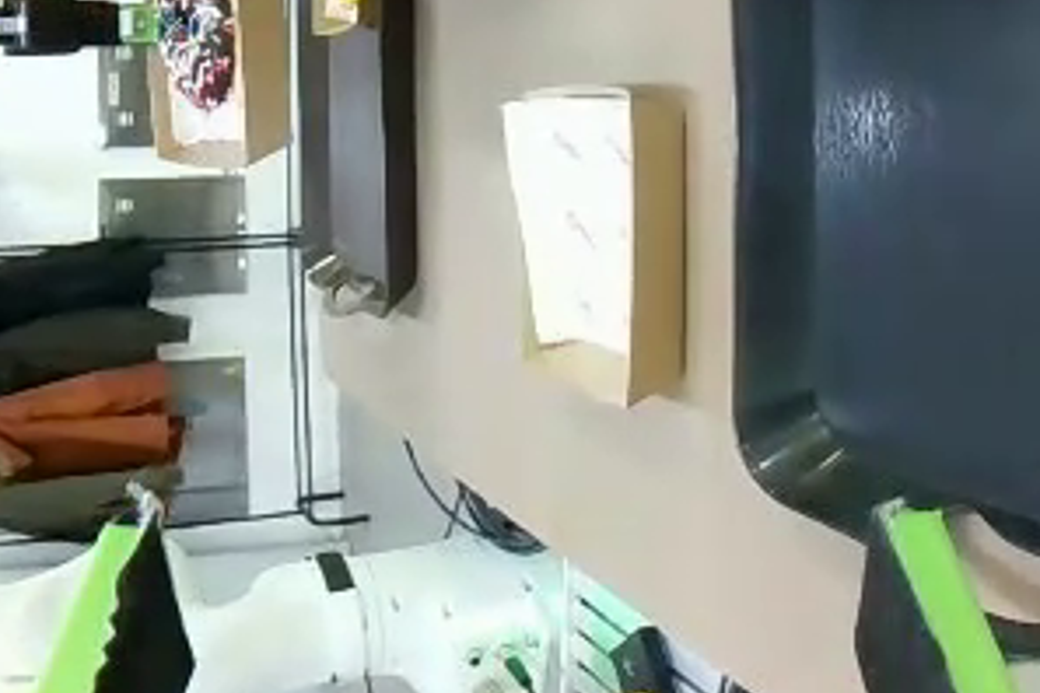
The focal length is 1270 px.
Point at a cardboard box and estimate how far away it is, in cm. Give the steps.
Position in the image: (600, 173)
Opposite edges: (595, 89), (595, 397)
Size in the image = 397 - 89 = 308 px
Actual size: about 15.0 cm
Distance from the camera = focal length * actual size / size in the image = 1270 * 15.0 / 308 = 61.9 cm
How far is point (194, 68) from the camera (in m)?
0.674
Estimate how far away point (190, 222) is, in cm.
415.2
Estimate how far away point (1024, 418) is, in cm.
36.7
